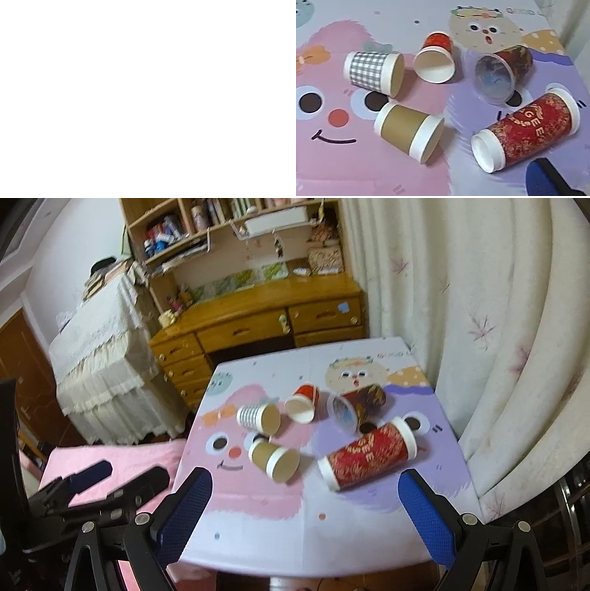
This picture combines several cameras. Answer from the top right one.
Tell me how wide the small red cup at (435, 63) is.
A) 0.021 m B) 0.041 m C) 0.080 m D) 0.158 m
C
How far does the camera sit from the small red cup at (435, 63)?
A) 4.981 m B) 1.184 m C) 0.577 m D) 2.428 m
C
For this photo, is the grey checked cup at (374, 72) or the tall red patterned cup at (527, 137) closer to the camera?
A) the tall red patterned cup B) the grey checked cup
A
